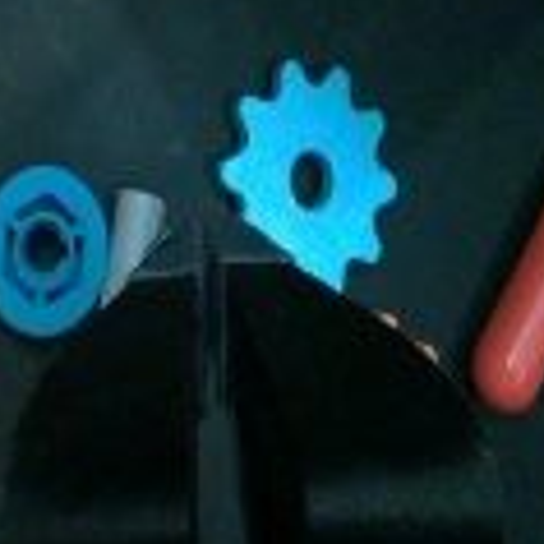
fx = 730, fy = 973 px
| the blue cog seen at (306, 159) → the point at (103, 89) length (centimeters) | 6.2 |
